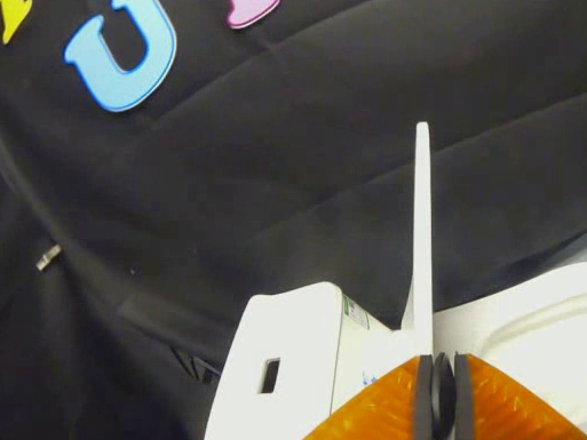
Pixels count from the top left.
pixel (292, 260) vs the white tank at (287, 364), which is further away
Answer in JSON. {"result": "pixel (292, 260)"}
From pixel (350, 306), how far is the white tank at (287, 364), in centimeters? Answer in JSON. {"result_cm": 16.5}
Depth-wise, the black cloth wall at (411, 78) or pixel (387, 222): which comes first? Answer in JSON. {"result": "black cloth wall at (411, 78)"}
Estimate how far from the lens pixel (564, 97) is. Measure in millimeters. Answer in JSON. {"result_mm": 627}
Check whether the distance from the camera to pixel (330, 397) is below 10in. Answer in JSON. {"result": false}
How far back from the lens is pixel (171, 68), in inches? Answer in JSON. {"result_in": 29.9}
